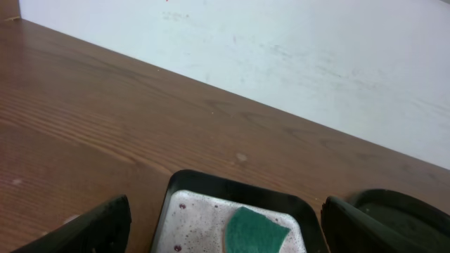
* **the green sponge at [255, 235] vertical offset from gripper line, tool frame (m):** down 0.14
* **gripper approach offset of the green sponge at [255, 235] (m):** 0.10
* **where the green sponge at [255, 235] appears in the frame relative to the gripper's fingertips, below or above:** below
